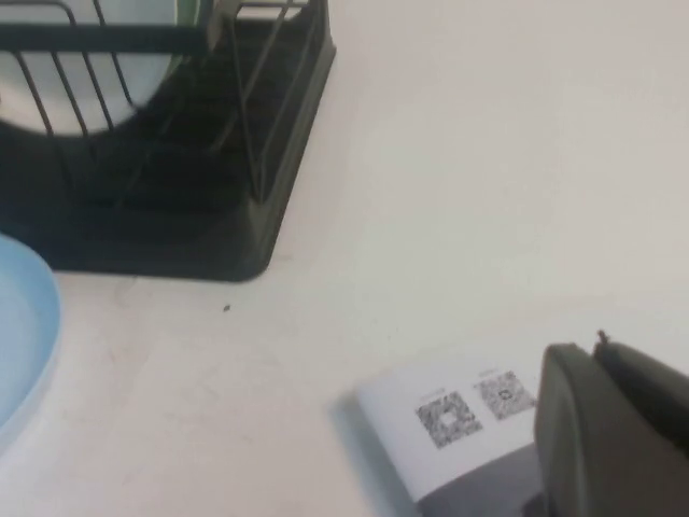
Tell me the distance from the viewpoint to the point at (553, 308). Measure in millimetres. No need to be exact. Around 313 mm
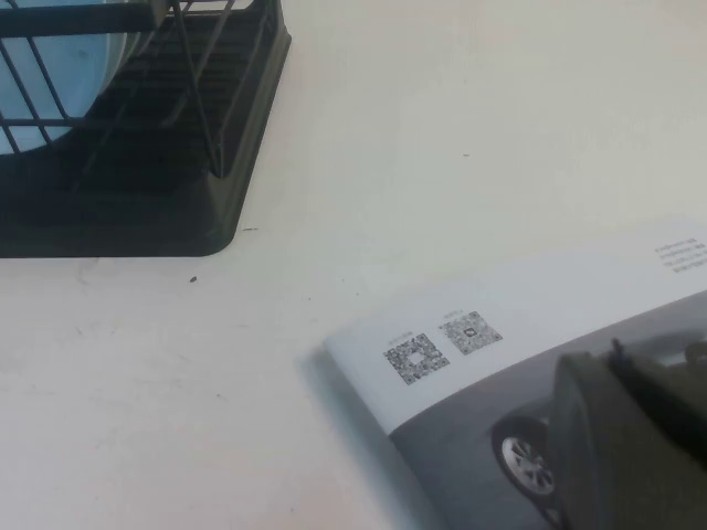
Tell me the distance from the viewpoint to the point at (275, 322). Measure in millimetres. No need to be exact. Around 306 mm
